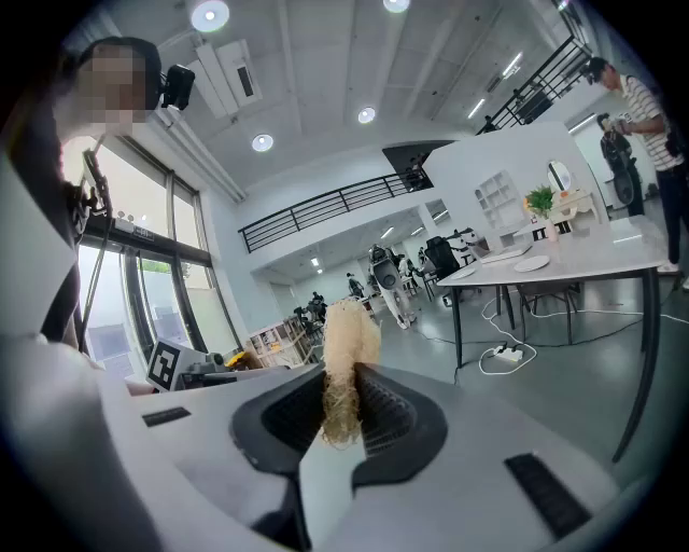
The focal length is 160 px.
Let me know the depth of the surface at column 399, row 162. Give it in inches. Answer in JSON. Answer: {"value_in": 185.3}
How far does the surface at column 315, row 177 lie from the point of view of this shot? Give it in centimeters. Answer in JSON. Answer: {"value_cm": 436.7}
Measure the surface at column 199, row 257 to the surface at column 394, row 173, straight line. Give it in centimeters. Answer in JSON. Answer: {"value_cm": 571.4}
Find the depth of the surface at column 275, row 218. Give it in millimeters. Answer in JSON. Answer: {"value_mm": 4164}
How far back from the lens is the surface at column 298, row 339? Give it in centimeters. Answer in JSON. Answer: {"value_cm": 206.0}
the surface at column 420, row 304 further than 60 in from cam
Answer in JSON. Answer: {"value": true}
